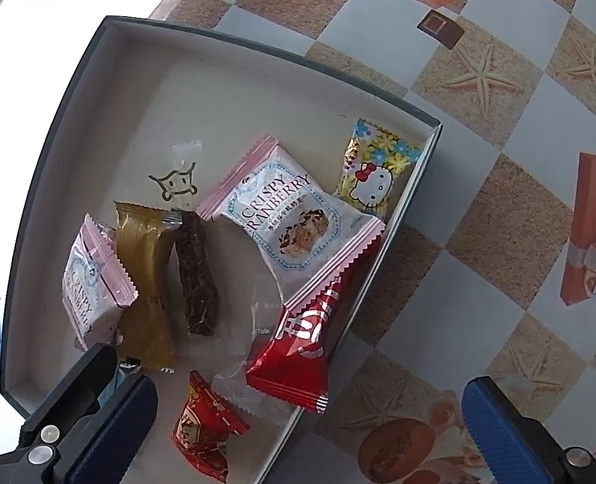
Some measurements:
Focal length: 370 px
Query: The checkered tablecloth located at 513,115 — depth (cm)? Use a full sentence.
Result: The camera sees the checkered tablecloth located at 513,115 at a depth of 24.3 centimetres.
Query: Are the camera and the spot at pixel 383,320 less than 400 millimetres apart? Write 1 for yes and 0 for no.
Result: 1
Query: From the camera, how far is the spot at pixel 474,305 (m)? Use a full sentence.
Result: The spot at pixel 474,305 has a depth from the camera of 0.250 metres.
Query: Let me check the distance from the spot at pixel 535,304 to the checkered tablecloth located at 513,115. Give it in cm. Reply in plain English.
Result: Straight-line distance, the spot at pixel 535,304 to the checkered tablecloth located at 513,115: 14.9 centimetres.
